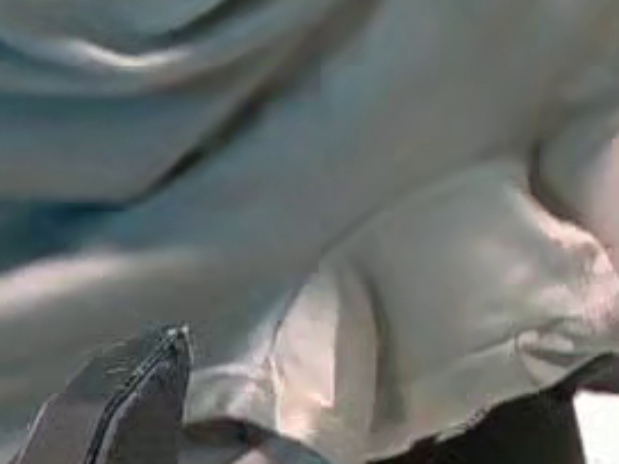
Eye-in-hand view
what is distance of the spot at pixel (526, 315) to the camera
1: 49.6 cm
2: 24.4 cm
3: 34.8 cm
2: 24.4 cm
How far does the camera sit from the spot at pixel (53, 415)?
1: 17.5 cm
2: 9.0 cm
2: 9.0 cm
What distance is the spot at pixel (560, 292) from the camera at?
1: 50.8 cm
2: 24.1 cm
2: 24.1 cm
Okay, the spot at pixel (308, 139) versus the spot at pixel (460, 394): which one's closer to the camera?
1: the spot at pixel (460, 394)
2: the spot at pixel (308, 139)
2: the spot at pixel (308, 139)
Compute the depth of the spot at pixel (267, 123) in camera coordinates.
1: 21.6 cm
2: 47.4 cm
1: 21.6 cm
Report the depth value at the spot at pixel (362, 239).
1: 48.8 cm
2: 24.8 cm
2: 24.8 cm
How far does the spot at pixel (560, 292) sit from the spot at pixel (53, 415)?
1: 6.6 cm
2: 17.7 cm
3: 4.1 cm
4: 10.8 cm
2: 17.7 cm
